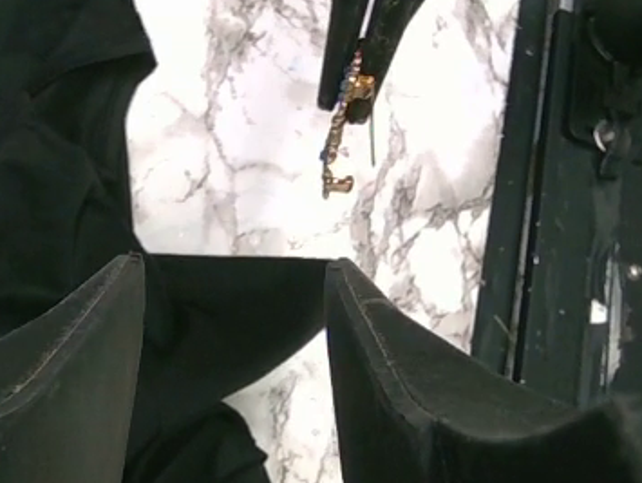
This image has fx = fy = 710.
1. Estimate the real-world distance between the spot at pixel (x=210, y=447) and the spot at pixel (x=185, y=187). Report lengths in cm.
14.7
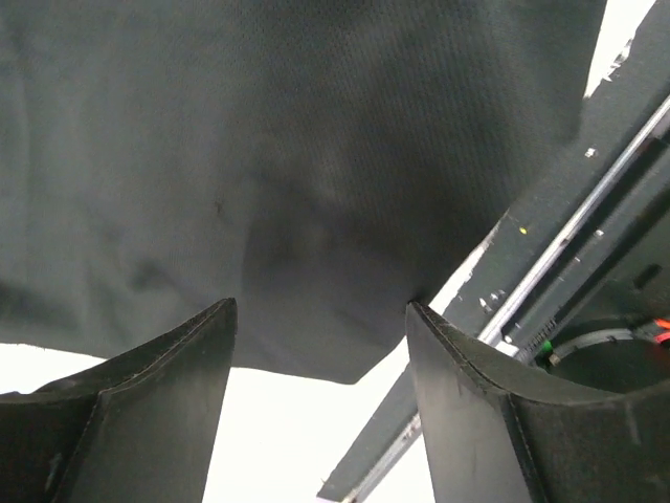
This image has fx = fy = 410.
2. Estimate the real-world distance between the spot at pixel (x=217, y=362) and the spot at pixel (x=358, y=28). Report lengths in cm.
11.3
